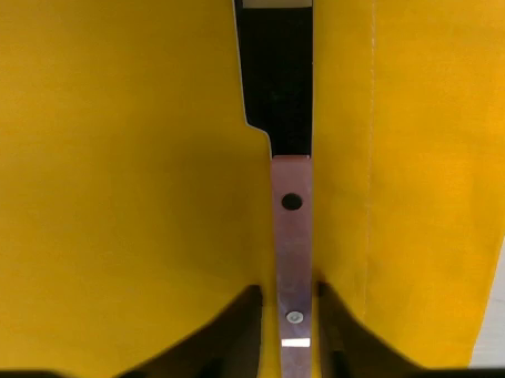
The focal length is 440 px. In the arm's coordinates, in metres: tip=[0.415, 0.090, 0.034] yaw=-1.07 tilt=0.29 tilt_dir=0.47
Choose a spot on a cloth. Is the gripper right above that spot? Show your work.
Cloth: at (109, 200)
Going straight down, the gripper lands at: (289, 292)
Offset right in the picture ≈ -0.052 m
Offset up in the picture ≈ 0.038 m
Picture right, in the arm's axes = (cos(yaw), sin(yaw)) = (cos(-1.07), sin(-1.07)) = (0.480, -0.877)
Picture up, in the arm's axes = (-sin(yaw), cos(yaw)) = (0.877, 0.480)
Move = offset right * picture right + offset up * picture up = -0.052 * (0.480, -0.877) + 0.038 * (0.877, 0.480) = (0.008, 0.064) m
Goal = tip + move = (0.415, 0.090) + (0.008, 0.064) = (0.423, 0.154) m
Length of the move = sqrt(0.008^2 + 0.064^2) = 0.064 m
Lined up (within 0.02 m)? 0.064 >= 0.02, so no
